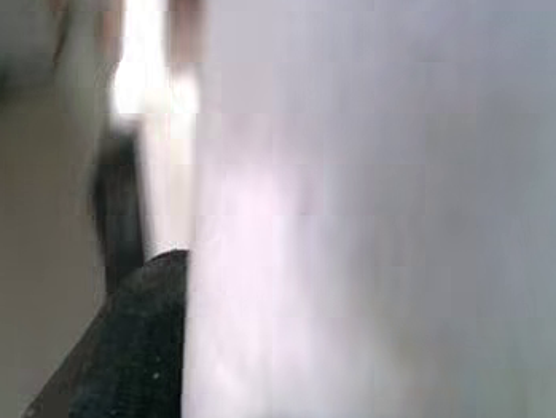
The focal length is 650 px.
What's the camera's distance to point (520,32)? (in mm)
Maybe 55 millimeters.
i need the depth for point (104,324)
(in mm)
About 72 millimeters from the camera.
Any idea how far point (104,324) is from point (367,367)? (in mm)
Straight line: 31 millimeters.
what depth is point (129,378) at
(in mm)
Point (129,378) sits about 63 millimeters away.
What's the distance from my viewpoint to point (145,303)? (in mm)
Somewhere near 71 millimeters.
